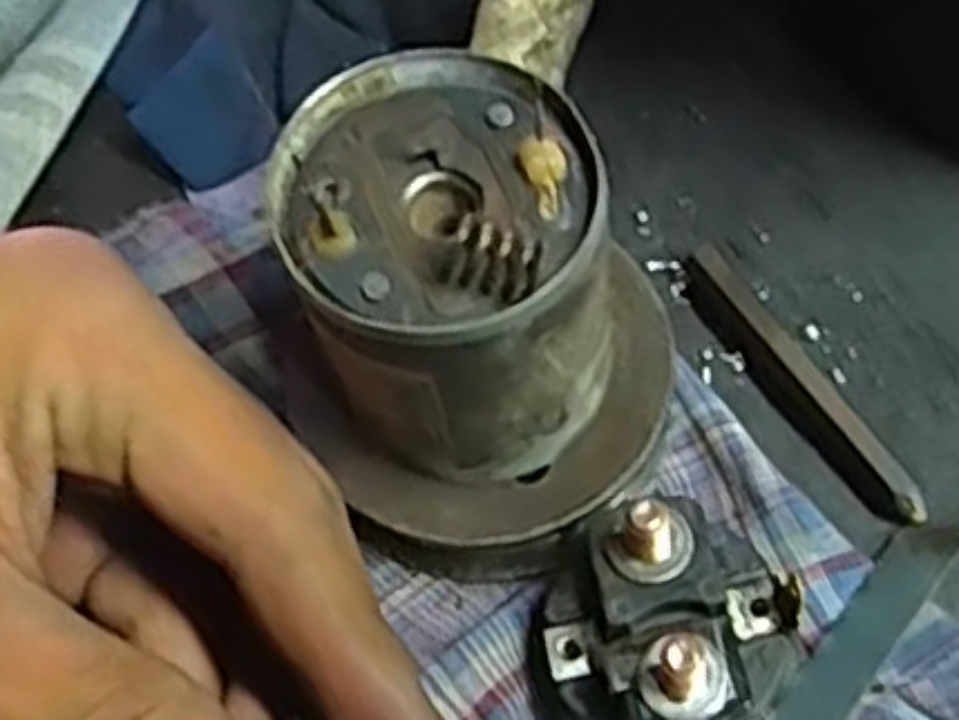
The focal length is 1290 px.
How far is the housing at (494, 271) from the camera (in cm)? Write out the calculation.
Endpoints: (462, 48), (462, 556)
Physical span ≈ 8.8 cm
Apparent span = 556 − 48 = 508 px
Depth = focal length × physical span / apparent span = 1290 × 8.8 / 508 = 22.3 cm
